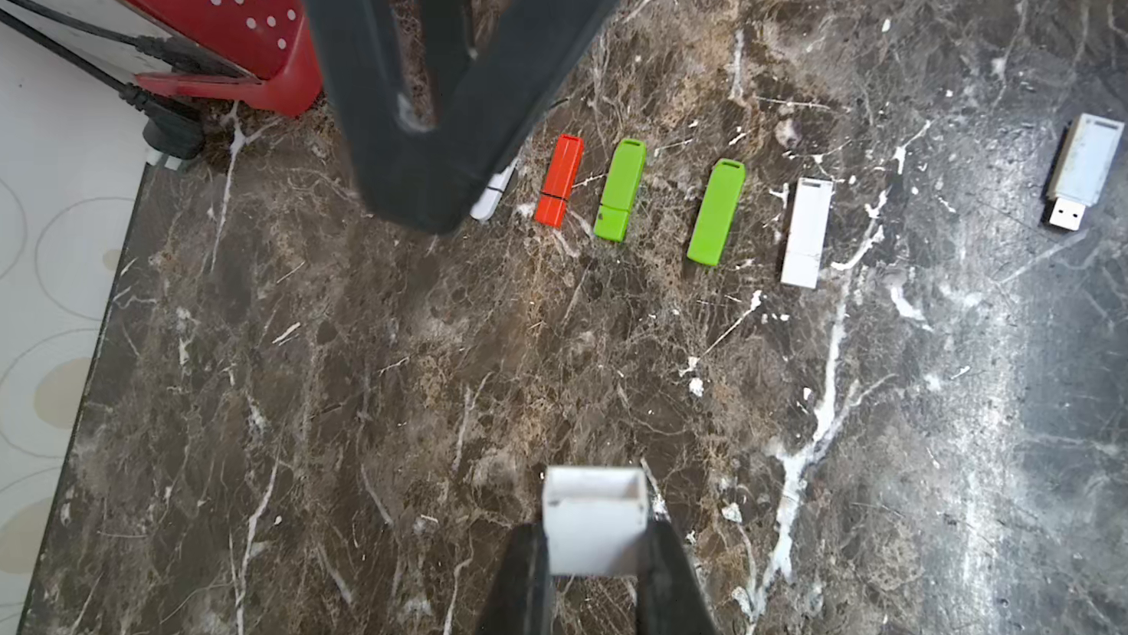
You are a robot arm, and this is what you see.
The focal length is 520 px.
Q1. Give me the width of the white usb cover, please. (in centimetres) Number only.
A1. 1.8

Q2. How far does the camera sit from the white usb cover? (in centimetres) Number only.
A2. 8.9

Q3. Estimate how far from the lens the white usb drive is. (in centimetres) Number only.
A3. 25.0

